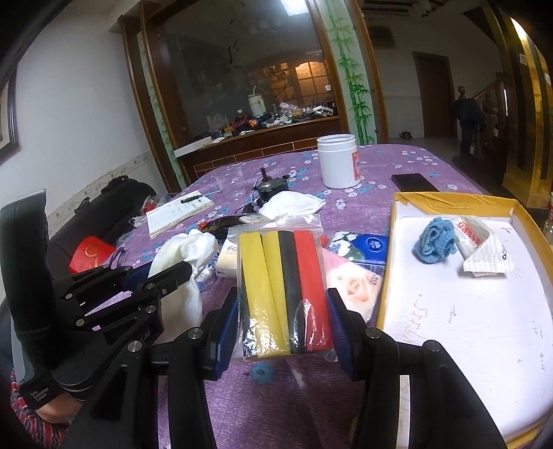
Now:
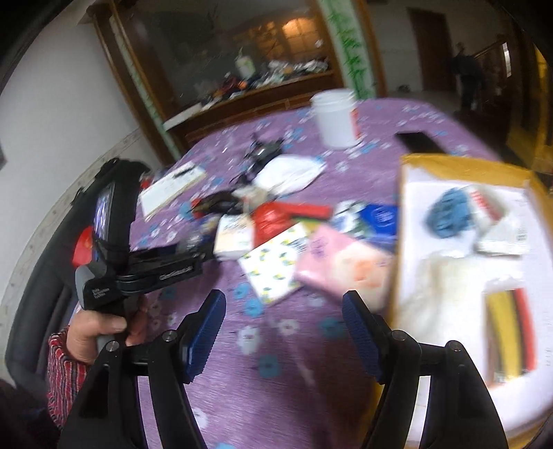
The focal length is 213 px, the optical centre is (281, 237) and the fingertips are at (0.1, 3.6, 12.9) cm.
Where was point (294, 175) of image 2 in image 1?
[297, 209]
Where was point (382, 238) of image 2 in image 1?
[373, 262]
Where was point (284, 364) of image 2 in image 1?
[276, 371]
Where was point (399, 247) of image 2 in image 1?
[387, 268]
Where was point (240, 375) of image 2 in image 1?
[233, 381]
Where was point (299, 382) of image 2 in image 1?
[290, 388]
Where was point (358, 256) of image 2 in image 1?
[351, 275]
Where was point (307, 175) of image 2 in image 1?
[308, 209]
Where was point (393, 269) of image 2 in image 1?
[381, 287]
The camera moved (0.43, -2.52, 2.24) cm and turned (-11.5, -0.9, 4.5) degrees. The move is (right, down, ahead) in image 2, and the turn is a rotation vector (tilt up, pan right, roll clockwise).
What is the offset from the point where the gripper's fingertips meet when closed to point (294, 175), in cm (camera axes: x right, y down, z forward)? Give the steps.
Same point in image 1: (297, 209)
Lens distortion: too large to triangulate
Estimated depth: about 31.8 cm
Right of the camera: about 2.0 cm
Down from the camera: about -9.6 cm
From the fingertips = (right, down, depth) - fingertips = (2.0, -9.6, 31.8) - (0.1, 3.6, 12.9) = (1.9, -13.2, 18.9) cm
Between the fingers? no
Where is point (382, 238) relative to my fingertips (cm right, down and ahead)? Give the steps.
Same point in image 1: (373, 262)
Lens distortion: small
With the camera's turn undone = (373, 262) rotated by (11.5, 0.9, -4.5) degrees = (377, 212)
Shift in y = 212 - 238 = -26 px
Pixels from centre = 212 - 237 = -25 px
Depth = (focal length * move down - pixels from centre * move ahead) / shift = (213 * (-2.52) - (-25) * 2.24) / (-26) = (-536.76 - (-56)) / (-26) = -480.76 / (-26) = 18.5 cm
Right of the camera: about 9.5 cm
Down from the camera: about 0.0 cm
From the fingertips = (right, down, depth) - fingertips = (9.5, 0.0, 18.5) - (0.1, 3.6, 12.9) = (9.4, -3.6, 5.6) cm
Between the fingers? no
